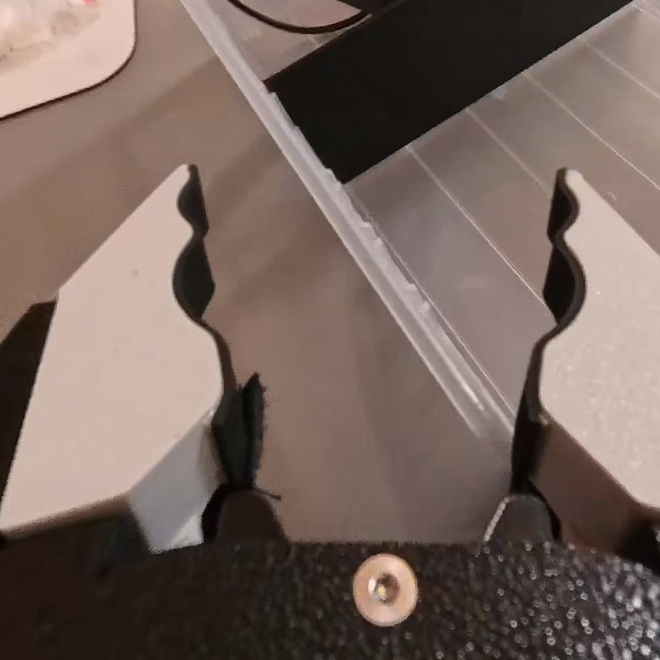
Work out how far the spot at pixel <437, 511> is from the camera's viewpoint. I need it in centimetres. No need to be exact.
20 centimetres
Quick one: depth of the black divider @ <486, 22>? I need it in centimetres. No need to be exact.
19 centimetres
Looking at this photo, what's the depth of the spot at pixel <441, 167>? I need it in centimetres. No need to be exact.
23 centimetres
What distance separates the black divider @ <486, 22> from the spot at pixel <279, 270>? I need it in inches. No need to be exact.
5 inches
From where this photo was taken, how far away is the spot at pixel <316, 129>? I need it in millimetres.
201 millimetres
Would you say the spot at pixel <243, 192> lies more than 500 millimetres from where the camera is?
no
